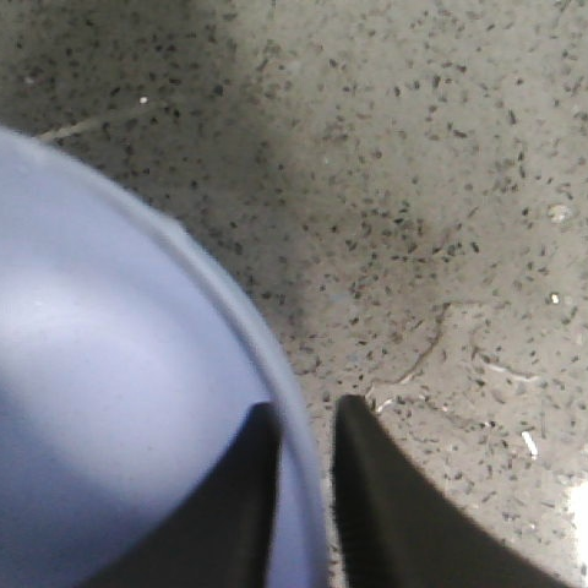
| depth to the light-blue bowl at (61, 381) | 16.5 cm |
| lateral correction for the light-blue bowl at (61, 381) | Left 6.8 cm |
